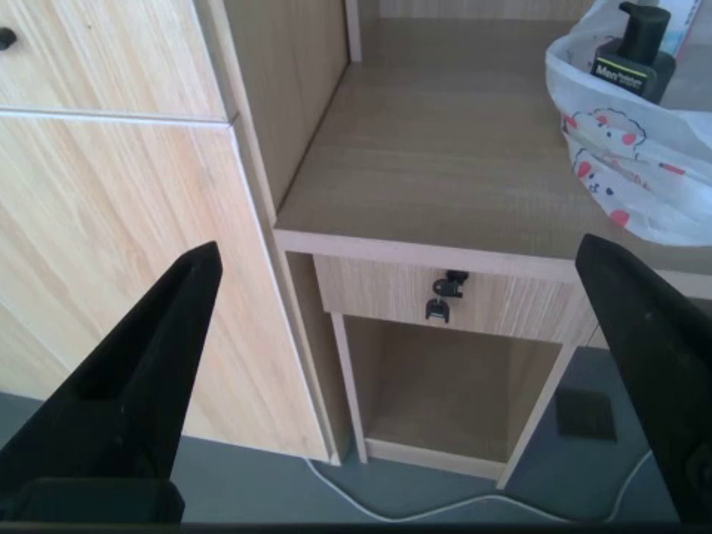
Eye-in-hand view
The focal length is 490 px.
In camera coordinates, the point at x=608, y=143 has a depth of 428 millimeters.
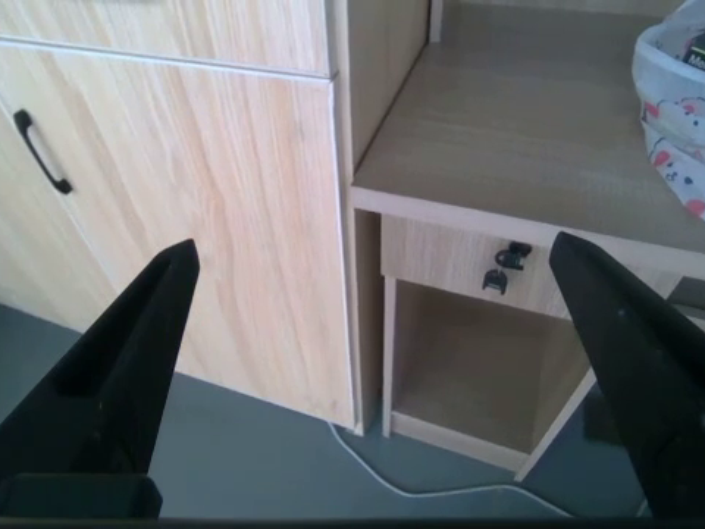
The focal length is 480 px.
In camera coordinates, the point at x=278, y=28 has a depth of 386 millimeters.
